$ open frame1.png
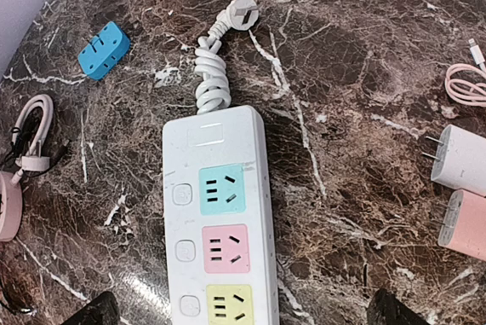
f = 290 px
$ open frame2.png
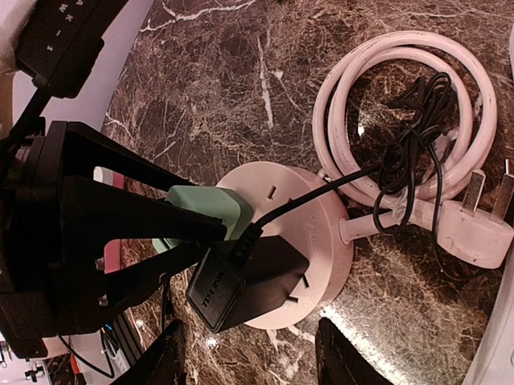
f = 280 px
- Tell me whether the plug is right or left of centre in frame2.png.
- Right.
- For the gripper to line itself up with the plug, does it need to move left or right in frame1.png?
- Right.
